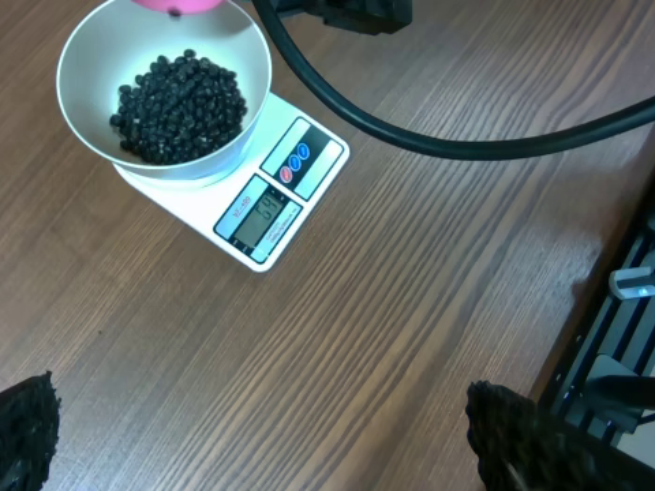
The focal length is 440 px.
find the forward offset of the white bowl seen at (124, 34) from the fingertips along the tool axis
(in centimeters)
35.3 cm
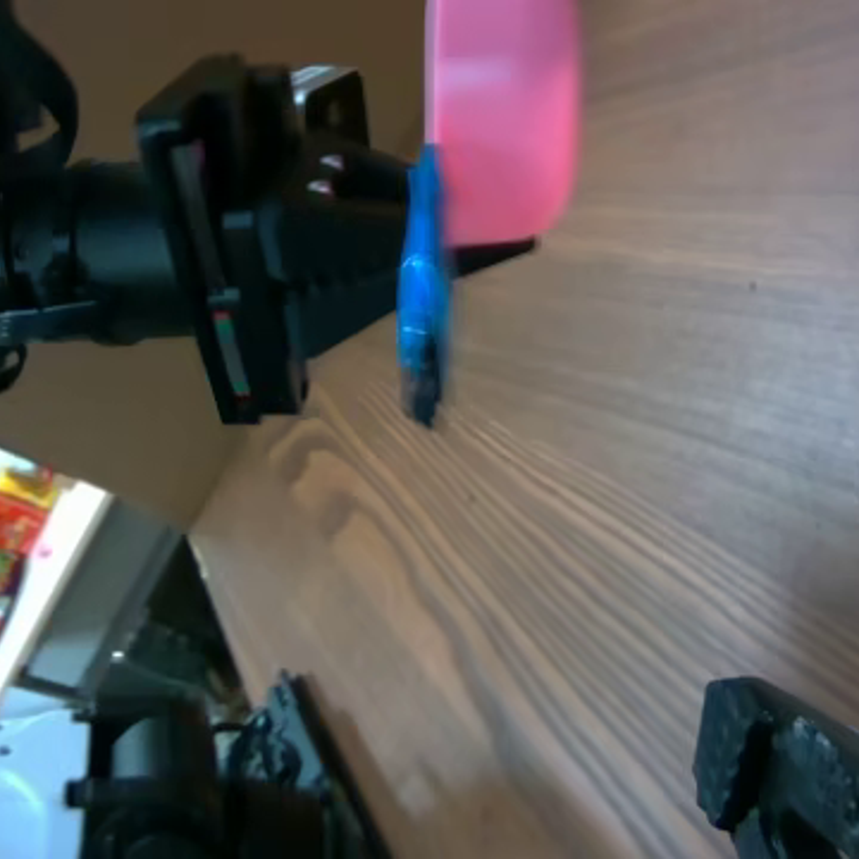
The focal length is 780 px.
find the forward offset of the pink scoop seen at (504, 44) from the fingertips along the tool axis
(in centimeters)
12.8 cm
